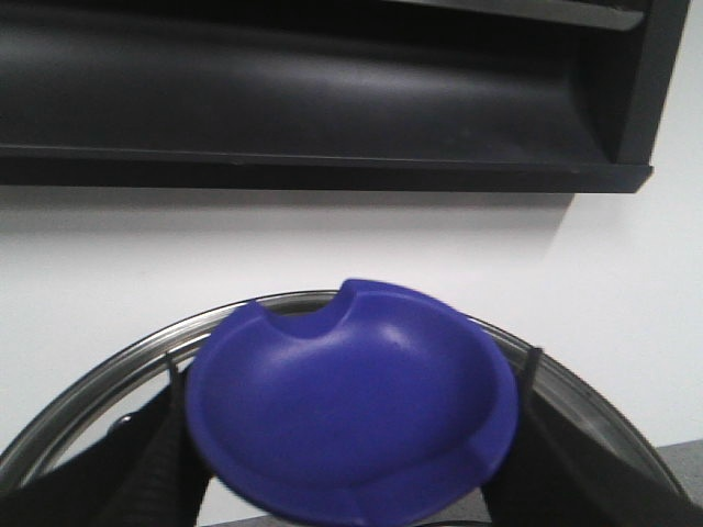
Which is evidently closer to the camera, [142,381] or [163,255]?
[142,381]

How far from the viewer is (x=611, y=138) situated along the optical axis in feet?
1.427

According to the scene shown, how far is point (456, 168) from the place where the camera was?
0.386 metres

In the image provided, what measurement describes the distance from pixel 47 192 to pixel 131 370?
0.234m

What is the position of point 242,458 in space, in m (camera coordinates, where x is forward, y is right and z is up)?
(0.086, -0.018, -0.035)

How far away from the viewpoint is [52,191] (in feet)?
1.219

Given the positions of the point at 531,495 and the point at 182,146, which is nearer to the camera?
the point at 531,495

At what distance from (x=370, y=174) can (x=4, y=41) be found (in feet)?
0.777

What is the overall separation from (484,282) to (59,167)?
1.161ft

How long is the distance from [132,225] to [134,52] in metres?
0.121

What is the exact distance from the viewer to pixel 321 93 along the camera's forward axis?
1.250ft

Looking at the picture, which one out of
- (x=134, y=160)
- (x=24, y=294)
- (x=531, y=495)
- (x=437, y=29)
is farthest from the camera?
(x=437, y=29)

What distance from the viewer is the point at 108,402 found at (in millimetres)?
188

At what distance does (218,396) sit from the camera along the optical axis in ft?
0.300

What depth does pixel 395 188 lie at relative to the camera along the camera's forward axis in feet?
1.257

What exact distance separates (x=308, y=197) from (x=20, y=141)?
0.197 meters

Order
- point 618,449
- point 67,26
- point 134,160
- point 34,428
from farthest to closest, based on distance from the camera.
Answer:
1. point 67,26
2. point 134,160
3. point 618,449
4. point 34,428

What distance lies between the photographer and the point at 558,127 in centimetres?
44.3

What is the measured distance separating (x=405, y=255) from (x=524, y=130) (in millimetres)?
141

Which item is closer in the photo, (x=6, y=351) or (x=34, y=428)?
(x=34, y=428)

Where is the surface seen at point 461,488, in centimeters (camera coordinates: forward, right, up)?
(8.0, 1.6, -3.7)

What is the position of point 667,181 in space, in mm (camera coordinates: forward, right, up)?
(529, 306, 56)

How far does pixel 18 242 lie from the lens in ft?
1.221
